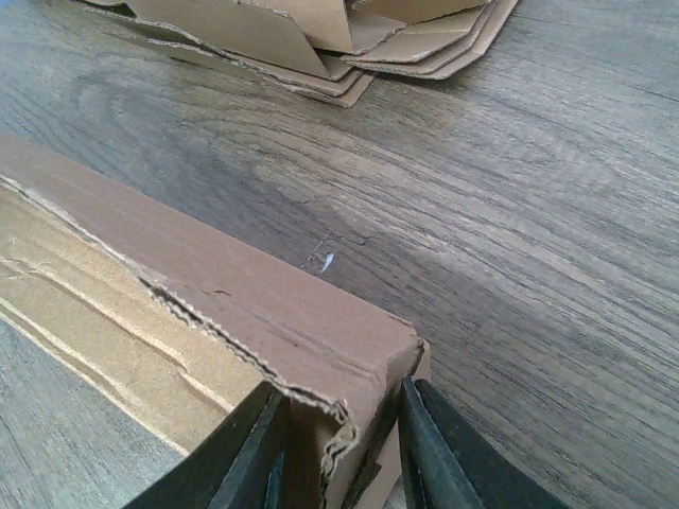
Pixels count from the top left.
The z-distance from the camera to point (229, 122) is 11 inches.
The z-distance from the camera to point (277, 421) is 3 inches.
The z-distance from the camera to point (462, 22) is 10 inches.
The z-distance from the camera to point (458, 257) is 8 inches.
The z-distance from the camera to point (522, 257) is 8 inches.
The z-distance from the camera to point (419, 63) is 9 inches.
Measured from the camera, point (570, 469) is 6 inches away.
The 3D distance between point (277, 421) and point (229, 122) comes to 10 inches.
